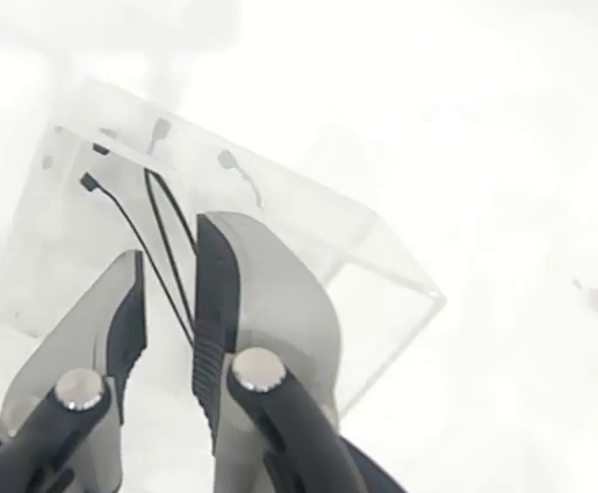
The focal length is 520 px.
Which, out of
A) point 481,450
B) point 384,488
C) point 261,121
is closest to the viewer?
point 384,488

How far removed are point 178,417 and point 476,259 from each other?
11.1 centimetres

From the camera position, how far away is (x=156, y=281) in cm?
15.7

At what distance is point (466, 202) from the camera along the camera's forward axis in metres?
0.16

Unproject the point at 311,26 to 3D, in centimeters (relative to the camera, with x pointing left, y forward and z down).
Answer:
(-0.1, 13.3, -5.4)

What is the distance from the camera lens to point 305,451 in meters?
0.08

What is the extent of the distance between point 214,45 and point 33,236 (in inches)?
3.03

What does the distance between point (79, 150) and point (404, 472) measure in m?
0.16

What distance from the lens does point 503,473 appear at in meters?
0.21

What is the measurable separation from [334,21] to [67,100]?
0.234 feet

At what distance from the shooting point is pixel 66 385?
0.260 feet

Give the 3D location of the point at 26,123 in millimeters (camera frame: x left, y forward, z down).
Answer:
(75, 129, -34)

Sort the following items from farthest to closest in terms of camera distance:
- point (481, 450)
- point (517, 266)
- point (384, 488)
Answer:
point (481, 450) > point (517, 266) > point (384, 488)

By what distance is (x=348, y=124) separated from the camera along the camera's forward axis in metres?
0.14

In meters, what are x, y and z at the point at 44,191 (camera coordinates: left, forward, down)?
(0.075, 0.139, -0.016)

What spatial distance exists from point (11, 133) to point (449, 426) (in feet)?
0.57

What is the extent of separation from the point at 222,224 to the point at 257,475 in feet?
0.18

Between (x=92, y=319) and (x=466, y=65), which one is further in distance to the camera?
(x=466, y=65)

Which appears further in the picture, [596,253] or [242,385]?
[596,253]

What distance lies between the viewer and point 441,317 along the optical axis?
177 mm

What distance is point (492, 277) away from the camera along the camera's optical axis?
0.17 metres

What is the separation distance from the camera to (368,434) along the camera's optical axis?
19.6cm

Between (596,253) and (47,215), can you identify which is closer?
(47,215)
